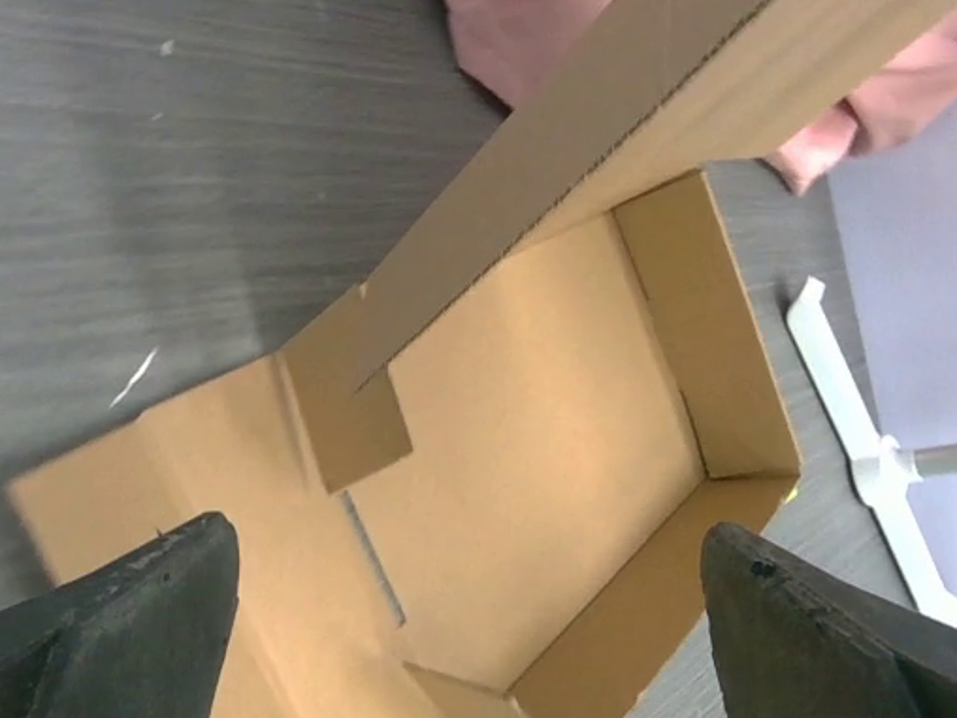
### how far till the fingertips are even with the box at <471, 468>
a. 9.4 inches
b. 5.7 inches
b

